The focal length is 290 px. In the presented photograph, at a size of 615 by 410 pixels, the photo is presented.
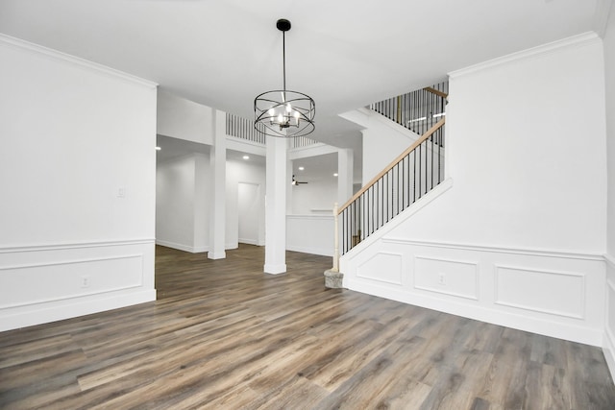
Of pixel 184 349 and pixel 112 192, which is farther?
pixel 112 192

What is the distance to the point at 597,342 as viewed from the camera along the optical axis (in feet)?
8.34

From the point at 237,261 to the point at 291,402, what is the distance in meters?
5.08

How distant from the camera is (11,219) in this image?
9.15ft

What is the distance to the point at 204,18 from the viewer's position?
2467mm

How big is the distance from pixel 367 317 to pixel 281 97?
320cm

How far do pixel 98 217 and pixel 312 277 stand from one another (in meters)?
3.21

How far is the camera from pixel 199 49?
294 centimetres

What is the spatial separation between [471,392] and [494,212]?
1934 mm

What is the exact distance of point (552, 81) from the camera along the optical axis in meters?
2.82

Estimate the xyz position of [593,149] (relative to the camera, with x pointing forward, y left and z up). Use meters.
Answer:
(2.62, -2.62, 0.51)

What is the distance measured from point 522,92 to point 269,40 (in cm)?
265

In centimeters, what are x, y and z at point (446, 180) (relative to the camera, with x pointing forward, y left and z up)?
(343, -167, 30)

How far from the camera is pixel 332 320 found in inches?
121

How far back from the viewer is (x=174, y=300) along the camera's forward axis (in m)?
3.71

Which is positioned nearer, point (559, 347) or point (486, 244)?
point (559, 347)

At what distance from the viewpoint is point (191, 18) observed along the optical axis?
8.09ft

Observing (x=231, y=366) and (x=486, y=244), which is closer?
(x=231, y=366)

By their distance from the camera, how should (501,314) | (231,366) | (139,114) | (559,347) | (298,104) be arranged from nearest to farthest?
(231,366)
(559,347)
(501,314)
(139,114)
(298,104)

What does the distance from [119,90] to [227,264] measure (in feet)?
12.8

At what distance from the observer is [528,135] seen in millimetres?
2930

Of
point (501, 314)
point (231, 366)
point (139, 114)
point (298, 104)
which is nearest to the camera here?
point (231, 366)

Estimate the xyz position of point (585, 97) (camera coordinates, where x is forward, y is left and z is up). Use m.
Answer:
(2.67, -2.60, 1.01)
